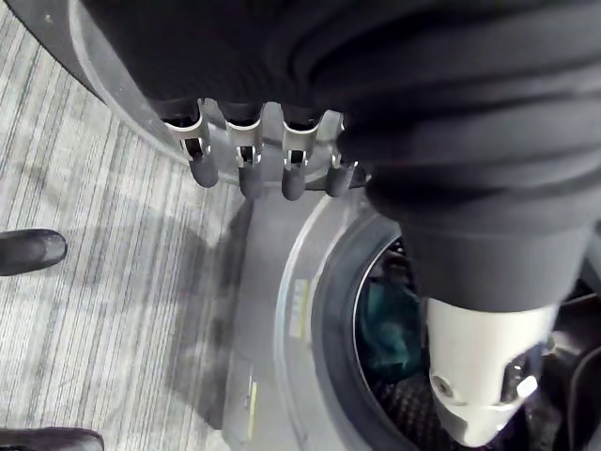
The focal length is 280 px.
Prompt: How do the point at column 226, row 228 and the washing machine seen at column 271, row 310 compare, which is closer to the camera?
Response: washing machine seen at column 271, row 310

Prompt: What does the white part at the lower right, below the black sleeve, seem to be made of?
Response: Hard plastic or painted metal

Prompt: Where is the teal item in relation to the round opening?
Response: The teal item is inside the round opening.

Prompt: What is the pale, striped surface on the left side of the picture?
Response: The floor

